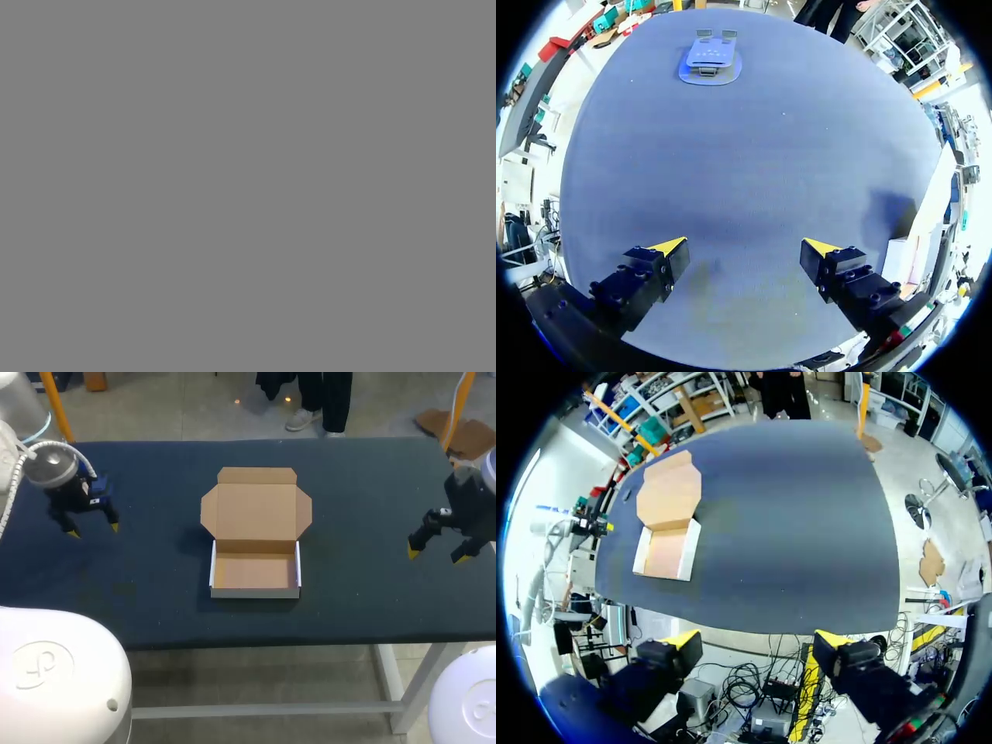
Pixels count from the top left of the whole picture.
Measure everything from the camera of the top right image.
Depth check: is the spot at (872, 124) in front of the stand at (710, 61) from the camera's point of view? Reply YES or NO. NO
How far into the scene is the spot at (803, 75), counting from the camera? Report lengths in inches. Approximately 7.8 inches.
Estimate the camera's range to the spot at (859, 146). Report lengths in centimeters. About 19.7 centimeters.
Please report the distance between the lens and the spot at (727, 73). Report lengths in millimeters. The camera is 178 millimeters from the spot at (727, 73).
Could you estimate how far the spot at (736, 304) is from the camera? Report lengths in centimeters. 14.7 centimeters or so.
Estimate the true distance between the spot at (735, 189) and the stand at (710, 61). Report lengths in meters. That's roughly 0.159 meters.
